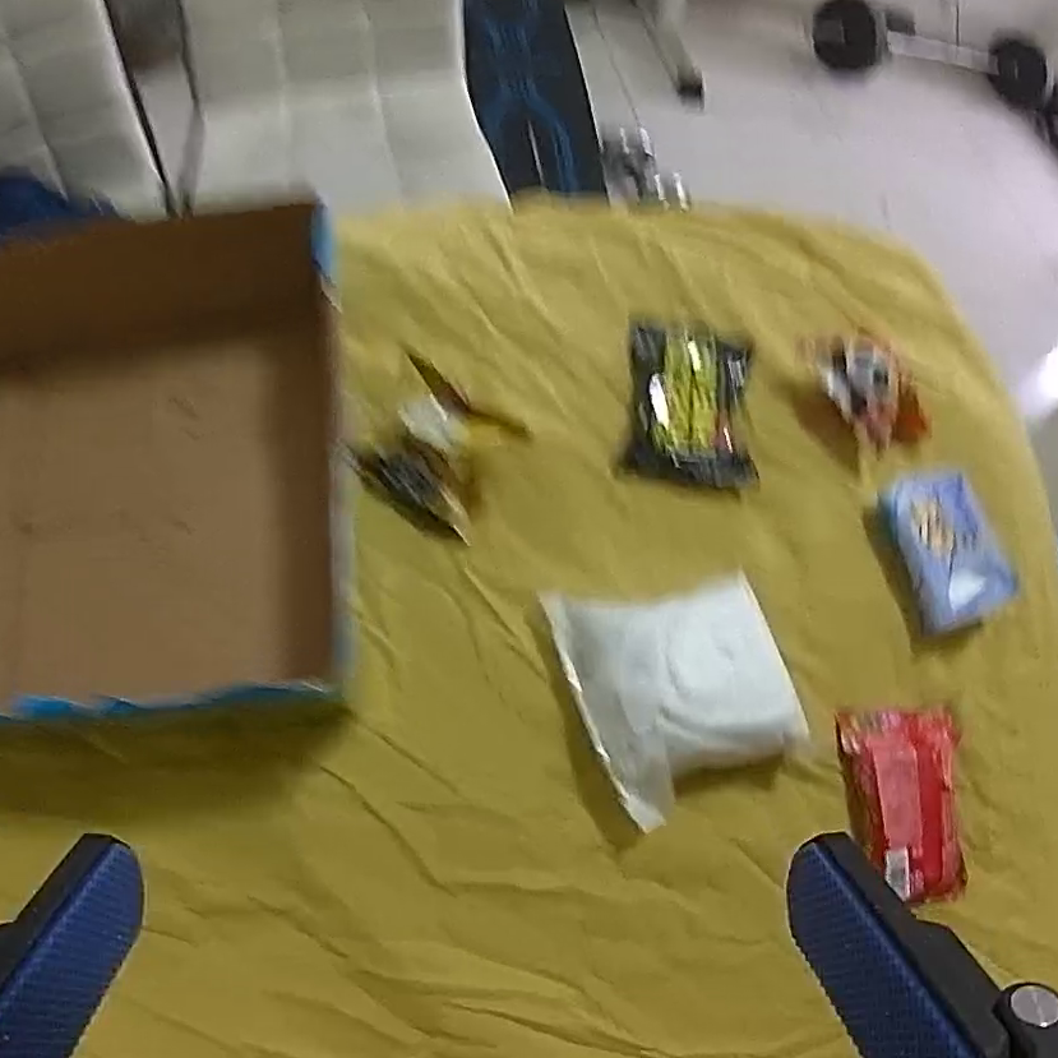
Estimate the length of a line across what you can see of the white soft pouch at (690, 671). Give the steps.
True size ≈ 10.8 cm
Edges: (581, 720), (772, 635)
Apparent size = √((772 − 581)² + (720 − 635)²) = 209 px
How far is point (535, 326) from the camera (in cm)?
47.7
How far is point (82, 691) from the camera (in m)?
0.397
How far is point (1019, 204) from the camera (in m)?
1.653
